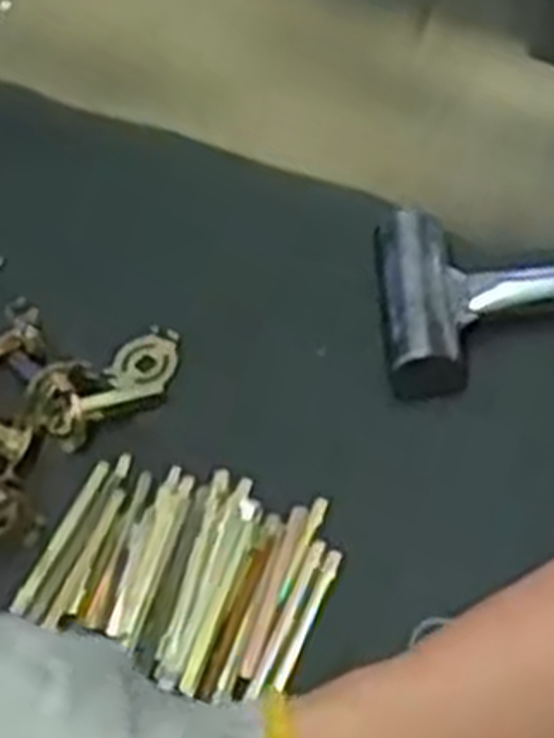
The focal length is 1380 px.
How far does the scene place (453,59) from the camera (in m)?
0.654

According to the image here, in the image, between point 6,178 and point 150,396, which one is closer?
point 150,396

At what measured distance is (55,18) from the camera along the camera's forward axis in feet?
2.365

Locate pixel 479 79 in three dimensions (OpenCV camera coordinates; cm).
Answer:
(9.5, -13.7, 64.3)

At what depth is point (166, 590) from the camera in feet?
1.657

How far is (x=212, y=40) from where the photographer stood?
67.6 centimetres

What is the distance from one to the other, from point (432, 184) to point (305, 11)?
0.128 meters

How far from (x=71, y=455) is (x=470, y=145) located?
230mm

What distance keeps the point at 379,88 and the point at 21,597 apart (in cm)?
29.4

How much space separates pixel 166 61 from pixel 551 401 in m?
0.276

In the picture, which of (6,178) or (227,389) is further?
(6,178)

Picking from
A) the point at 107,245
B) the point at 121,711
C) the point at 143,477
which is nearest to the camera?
the point at 121,711

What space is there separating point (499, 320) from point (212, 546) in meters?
0.145

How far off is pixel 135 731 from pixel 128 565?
167 mm

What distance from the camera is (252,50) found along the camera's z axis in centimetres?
67.1

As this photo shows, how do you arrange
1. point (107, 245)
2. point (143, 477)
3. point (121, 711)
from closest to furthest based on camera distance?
point (121, 711), point (143, 477), point (107, 245)

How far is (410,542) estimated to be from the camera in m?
0.516

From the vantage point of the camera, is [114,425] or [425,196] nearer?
[114,425]

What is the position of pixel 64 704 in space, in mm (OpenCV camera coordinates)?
(-53, 84, 352)

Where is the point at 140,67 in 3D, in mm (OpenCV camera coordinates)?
(-68, -149, 684)

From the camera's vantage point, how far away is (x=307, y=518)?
52.4 cm

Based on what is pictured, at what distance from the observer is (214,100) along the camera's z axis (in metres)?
0.664

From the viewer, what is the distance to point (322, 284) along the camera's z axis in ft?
1.913
